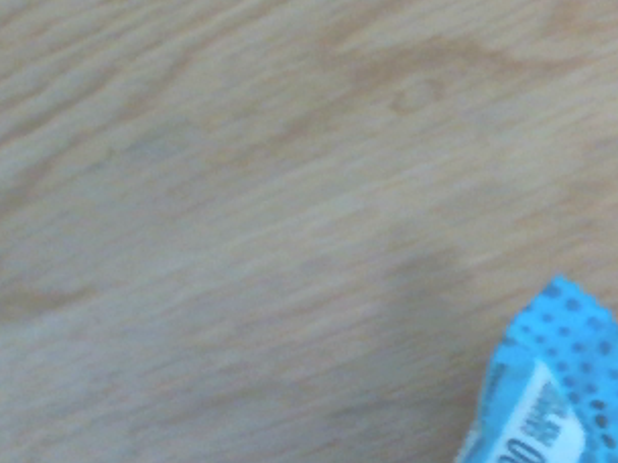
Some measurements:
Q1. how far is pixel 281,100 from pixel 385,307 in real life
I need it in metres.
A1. approx 0.039 metres

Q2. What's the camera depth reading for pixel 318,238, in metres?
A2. 0.205 metres.

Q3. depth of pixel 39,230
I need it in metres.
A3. 0.205 metres, roughly.

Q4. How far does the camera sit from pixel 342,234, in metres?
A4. 0.205 metres.

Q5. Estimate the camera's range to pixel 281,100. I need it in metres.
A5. Close to 0.205 metres.

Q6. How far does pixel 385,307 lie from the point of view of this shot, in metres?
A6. Somewhere near 0.205 metres.

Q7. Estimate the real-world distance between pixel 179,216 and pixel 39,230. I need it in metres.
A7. Approximately 0.023 metres.

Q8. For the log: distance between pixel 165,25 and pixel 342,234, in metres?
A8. About 0.046 metres apart.

